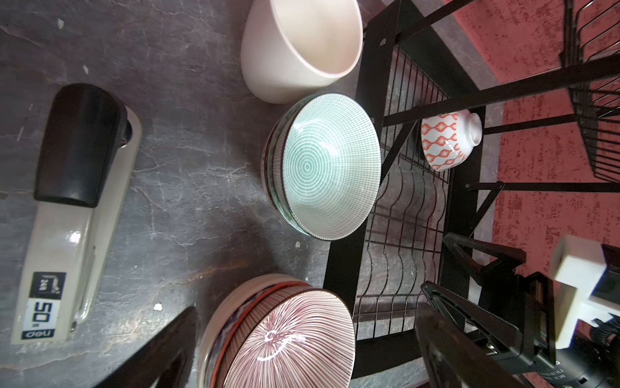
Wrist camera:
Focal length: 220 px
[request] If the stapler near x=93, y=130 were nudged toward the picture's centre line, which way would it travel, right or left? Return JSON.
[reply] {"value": "right"}
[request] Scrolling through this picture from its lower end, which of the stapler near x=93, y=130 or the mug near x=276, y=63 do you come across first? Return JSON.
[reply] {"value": "the stapler"}
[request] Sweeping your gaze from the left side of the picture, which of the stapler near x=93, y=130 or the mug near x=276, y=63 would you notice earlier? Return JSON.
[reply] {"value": "the stapler"}
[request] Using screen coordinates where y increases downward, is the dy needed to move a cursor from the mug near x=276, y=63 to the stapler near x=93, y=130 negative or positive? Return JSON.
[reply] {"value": "positive"}
